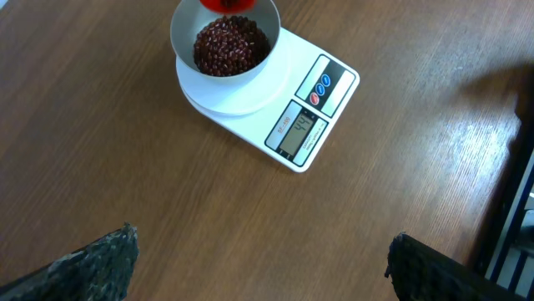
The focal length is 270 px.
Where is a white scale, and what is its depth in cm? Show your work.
Position in the image: (280, 109)
Endpoints: (231, 131), (291, 33)
Size in pixels = √((291 − 231)² + (131 − 33)²) = 115 px
Actual size ≈ 15.2 cm
Depth = focal length × actual size ÷ size in pixels = 270 × 15.2 ÷ 115 = 35.7 cm
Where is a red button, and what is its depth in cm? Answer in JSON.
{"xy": [314, 97], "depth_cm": 34.4}
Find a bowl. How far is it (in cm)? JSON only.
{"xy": [193, 16], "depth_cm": 32.0}
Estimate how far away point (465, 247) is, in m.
0.32
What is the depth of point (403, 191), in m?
0.34
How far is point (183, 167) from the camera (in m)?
0.35
